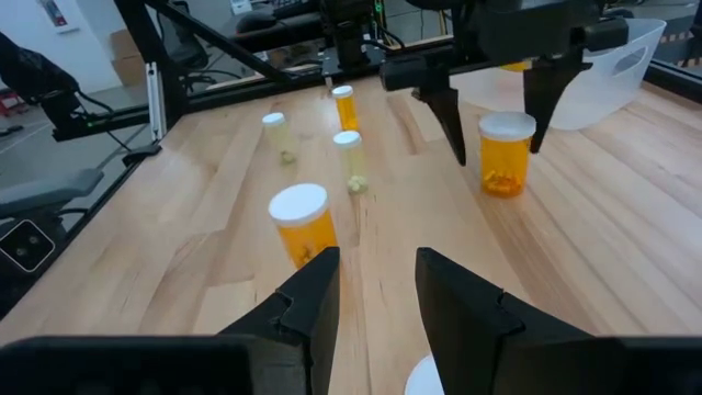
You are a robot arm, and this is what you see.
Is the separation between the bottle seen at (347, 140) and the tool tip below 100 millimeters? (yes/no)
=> no
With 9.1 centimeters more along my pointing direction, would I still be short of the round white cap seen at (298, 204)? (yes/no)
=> yes
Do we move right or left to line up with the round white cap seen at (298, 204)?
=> left
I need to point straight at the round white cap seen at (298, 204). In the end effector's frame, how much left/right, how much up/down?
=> 48 millimeters left, then 39 millimeters down
